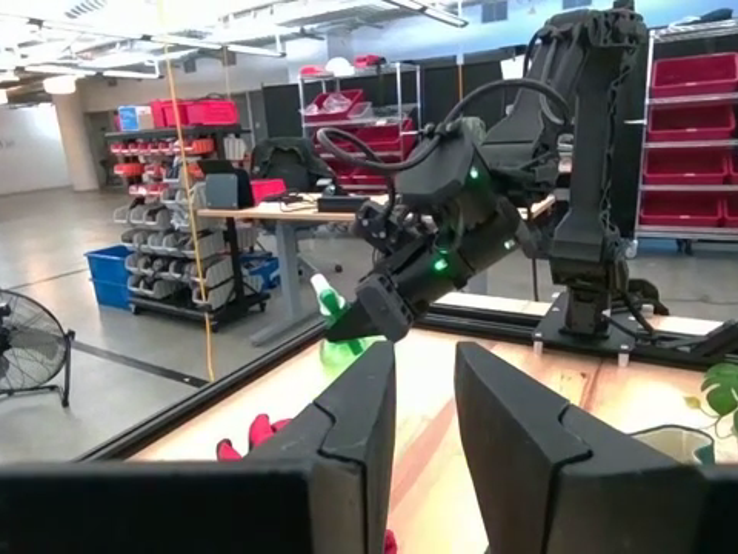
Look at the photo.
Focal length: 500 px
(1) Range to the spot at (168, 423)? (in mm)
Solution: 550 mm
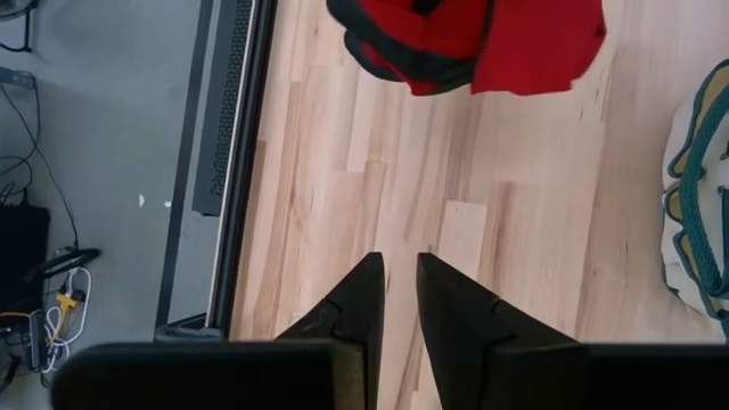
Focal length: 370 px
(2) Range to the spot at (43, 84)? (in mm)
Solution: 2027 mm
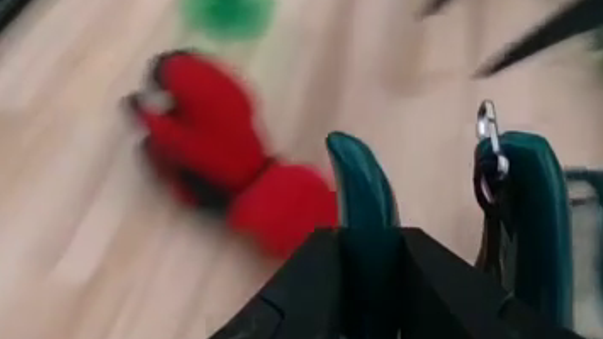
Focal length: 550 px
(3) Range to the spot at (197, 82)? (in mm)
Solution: 382 mm
